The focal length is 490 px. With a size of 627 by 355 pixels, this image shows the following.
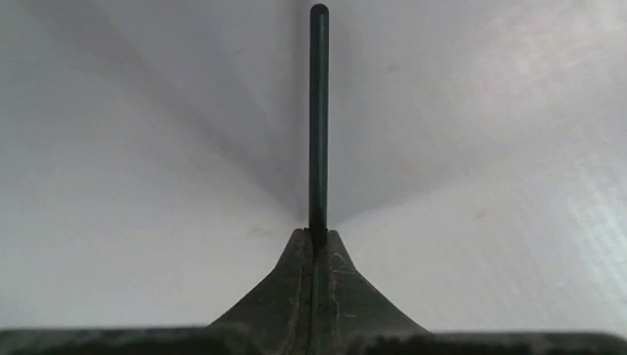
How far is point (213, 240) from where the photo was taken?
17.2 centimetres

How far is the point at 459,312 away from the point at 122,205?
124 millimetres

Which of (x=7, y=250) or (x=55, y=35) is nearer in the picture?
(x=55, y=35)

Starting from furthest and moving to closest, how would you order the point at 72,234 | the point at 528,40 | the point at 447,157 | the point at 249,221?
the point at 72,234 > the point at 249,221 > the point at 447,157 > the point at 528,40

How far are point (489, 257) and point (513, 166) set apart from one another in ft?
0.115

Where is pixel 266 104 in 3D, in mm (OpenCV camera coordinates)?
(-13, -20, 136)

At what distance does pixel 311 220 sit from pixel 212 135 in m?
0.039

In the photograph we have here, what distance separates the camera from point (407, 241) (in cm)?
15.6

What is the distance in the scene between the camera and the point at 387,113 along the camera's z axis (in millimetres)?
130

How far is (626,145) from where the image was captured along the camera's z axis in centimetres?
12.3

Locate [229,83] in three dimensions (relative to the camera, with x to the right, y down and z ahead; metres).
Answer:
(-0.023, -0.026, 0.134)

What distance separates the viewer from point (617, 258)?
5.67 inches

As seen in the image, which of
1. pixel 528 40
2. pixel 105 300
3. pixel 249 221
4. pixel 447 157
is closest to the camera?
pixel 528 40

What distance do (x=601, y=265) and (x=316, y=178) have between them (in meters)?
0.091

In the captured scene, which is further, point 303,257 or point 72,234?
point 72,234

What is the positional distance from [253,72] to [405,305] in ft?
0.324

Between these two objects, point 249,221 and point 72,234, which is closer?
point 249,221

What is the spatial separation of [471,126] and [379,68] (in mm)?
29

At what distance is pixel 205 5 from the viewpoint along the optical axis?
123 mm

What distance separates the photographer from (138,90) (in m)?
0.141

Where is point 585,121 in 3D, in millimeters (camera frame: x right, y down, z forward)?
(68, -14, 121)

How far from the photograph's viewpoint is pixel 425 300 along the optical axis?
0.170 m

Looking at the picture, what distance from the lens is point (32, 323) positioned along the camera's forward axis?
23.0 cm
